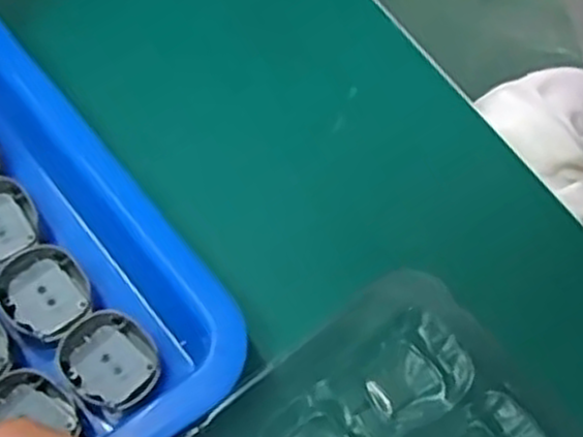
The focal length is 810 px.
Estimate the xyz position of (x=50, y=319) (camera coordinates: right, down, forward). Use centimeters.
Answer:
(-7.0, 3.0, 24.1)

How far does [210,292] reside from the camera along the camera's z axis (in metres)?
0.231

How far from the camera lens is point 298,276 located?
10.24 inches

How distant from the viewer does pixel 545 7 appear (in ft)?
4.402

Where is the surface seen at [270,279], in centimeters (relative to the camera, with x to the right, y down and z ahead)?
(-0.6, 2.0, 26.1)

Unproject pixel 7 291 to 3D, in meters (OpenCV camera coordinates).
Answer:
(-0.084, 0.022, 0.245)

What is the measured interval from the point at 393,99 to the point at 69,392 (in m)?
0.149

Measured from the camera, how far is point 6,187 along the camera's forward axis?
0.852 feet

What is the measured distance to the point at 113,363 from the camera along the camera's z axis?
235mm

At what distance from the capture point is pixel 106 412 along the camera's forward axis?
0.745ft

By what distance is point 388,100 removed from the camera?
29.1 cm

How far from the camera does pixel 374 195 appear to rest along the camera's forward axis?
272 millimetres

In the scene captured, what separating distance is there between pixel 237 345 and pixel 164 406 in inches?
0.98

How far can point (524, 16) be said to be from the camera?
1.345 metres

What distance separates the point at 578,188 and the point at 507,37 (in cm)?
106.2
